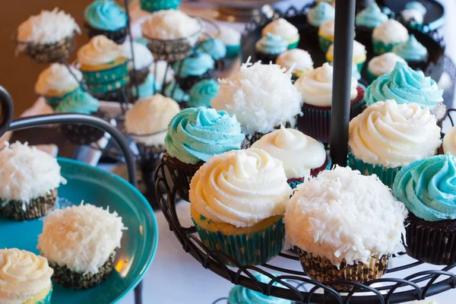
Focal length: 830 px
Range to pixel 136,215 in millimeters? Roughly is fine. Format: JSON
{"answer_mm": 745}
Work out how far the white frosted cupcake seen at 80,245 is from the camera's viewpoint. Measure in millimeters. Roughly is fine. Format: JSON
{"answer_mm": 754}
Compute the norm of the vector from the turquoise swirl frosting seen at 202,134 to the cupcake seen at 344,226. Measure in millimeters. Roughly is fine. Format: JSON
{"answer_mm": 140}
